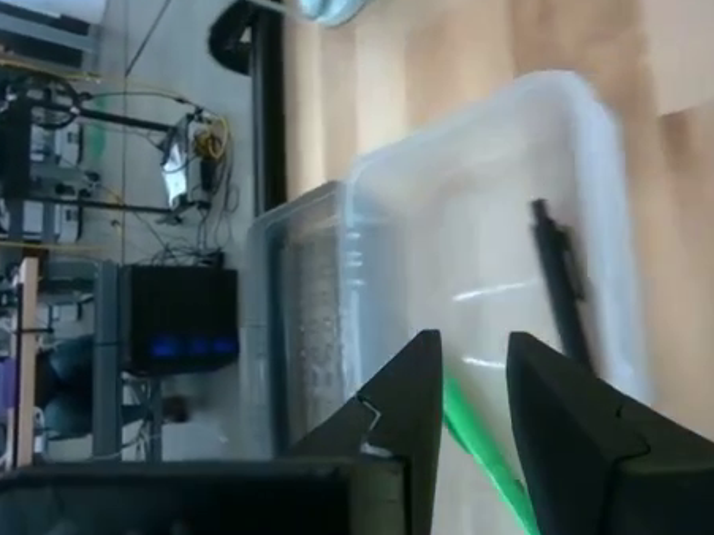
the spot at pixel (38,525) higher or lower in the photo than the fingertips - lower
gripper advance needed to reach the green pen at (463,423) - 8.8 cm
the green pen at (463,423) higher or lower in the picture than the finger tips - lower
